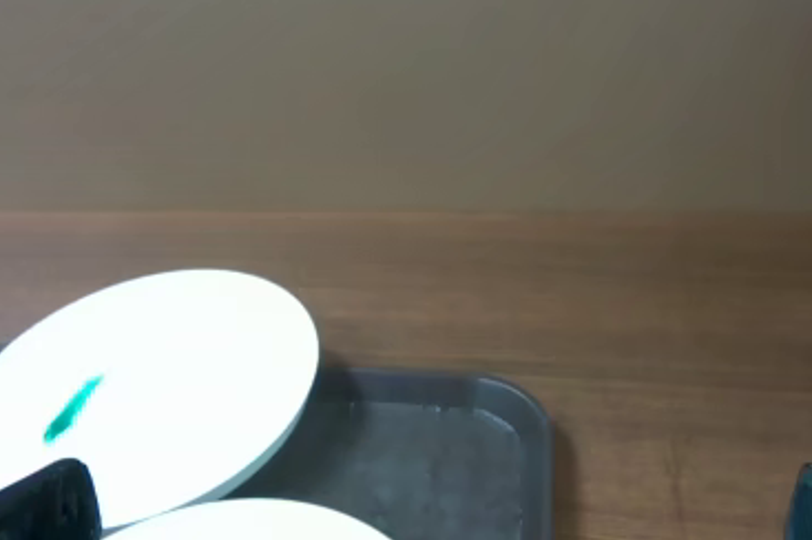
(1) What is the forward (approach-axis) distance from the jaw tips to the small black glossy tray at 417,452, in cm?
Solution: 21.2 cm
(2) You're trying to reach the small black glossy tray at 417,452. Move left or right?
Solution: left
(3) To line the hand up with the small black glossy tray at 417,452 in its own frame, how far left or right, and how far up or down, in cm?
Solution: left: 1.4 cm, then down: 18.1 cm
